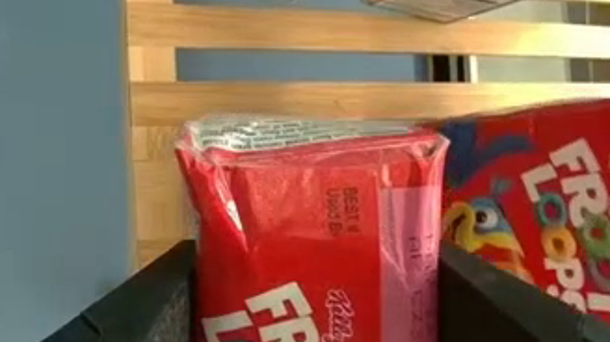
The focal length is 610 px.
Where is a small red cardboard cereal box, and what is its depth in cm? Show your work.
Location: (311, 305)
Edges: (196, 313), (436, 313)
Size in the image = 436 - 196 = 240 px
Real size: about 3.6 cm
Depth = focal length * real size / size in the image = 610 * 3.6 / 240 = 9.2 cm
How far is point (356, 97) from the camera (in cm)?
23.7
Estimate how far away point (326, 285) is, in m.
0.088
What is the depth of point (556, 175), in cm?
15.2
